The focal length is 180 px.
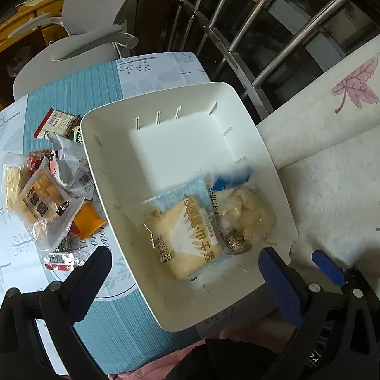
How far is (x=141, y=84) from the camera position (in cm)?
32.5

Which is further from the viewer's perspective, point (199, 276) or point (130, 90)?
point (130, 90)

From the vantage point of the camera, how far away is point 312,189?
20.7cm

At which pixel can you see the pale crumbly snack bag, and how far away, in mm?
(248, 213), 286 mm

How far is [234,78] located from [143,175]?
1.012 feet

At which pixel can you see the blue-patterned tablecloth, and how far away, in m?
[73, 96], 0.284 m

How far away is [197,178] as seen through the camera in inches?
11.24

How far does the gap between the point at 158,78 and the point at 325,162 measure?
35.4 centimetres

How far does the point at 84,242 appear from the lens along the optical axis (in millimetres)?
252

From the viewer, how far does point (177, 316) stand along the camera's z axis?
20.6cm

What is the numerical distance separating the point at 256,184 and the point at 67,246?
34.4cm

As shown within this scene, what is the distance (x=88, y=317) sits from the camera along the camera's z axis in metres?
0.223

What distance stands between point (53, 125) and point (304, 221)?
1.526 ft

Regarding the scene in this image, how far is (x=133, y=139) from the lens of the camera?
298mm

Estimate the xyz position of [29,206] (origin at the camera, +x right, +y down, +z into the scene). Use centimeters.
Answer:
(-22.9, 2.0, 18.0)

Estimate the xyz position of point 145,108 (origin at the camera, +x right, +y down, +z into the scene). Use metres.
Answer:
(-0.069, -0.130, 0.257)

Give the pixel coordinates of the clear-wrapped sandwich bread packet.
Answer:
(184, 236)

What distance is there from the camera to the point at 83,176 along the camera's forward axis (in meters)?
0.226

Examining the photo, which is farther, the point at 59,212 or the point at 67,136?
the point at 67,136
